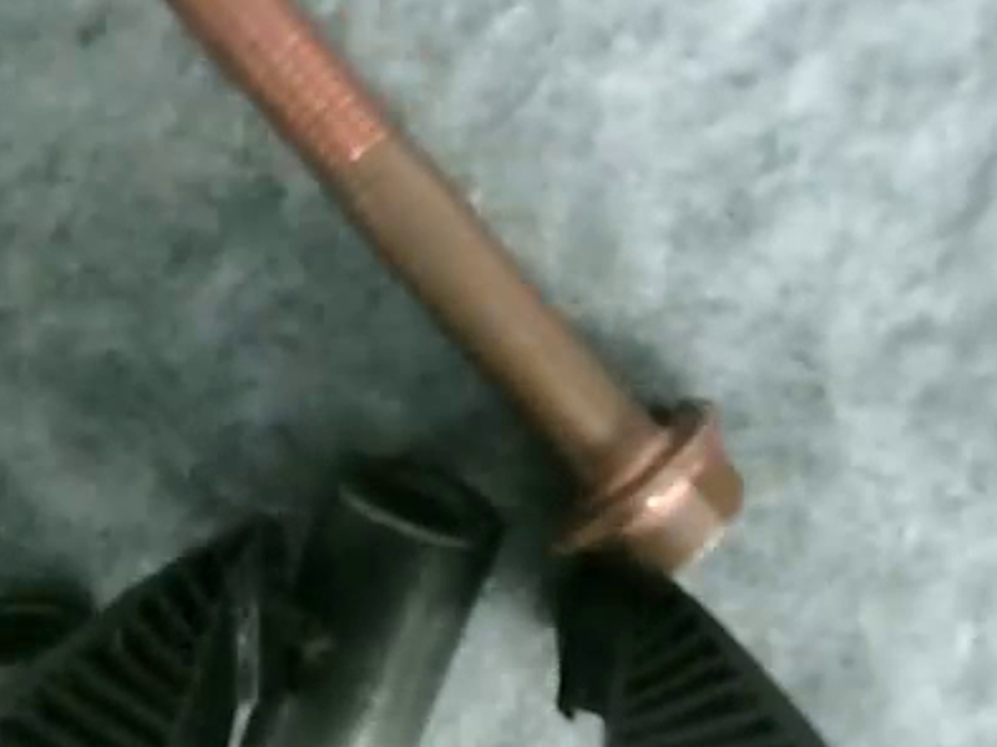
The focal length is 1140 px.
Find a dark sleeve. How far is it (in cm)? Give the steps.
Position in the image: (378, 636)
Opposite edges: (292, 613), (443, 677)
Size in the image = √((443 − 292)² + (677 − 613)²) = 164 px
True size ≈ 1.7 cm
Distance = focal length × true size ÷ size in the image = 1140 × 1.7 ÷ 164 = 11.8 cm
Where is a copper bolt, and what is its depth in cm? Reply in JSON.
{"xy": [416, 231], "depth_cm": 12.0}
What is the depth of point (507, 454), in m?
0.133
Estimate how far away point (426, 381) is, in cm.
13.2
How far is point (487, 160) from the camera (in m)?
0.124
